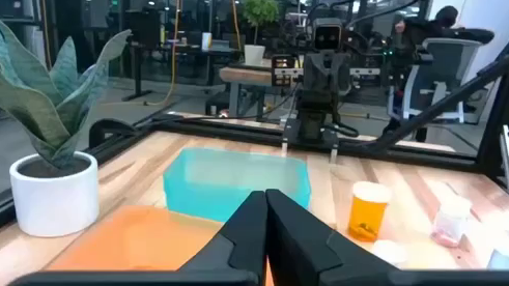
<question>If I pad the canvas so the small bottle at pixel [451, 220] ends up centred, which side needs no padding, left or right?</question>
<answer>left</answer>
<question>If this photo were printed on thin paper and held up to a light, would the small bottle at pixel [451, 220] look to the left or right of the white cap at pixel [372, 193] when seen from the back?</question>
<answer>left</answer>
<question>Would you be wrong to say the white cap at pixel [372, 193] is in neither the centre nor the left of the picture?</question>
<answer>no</answer>
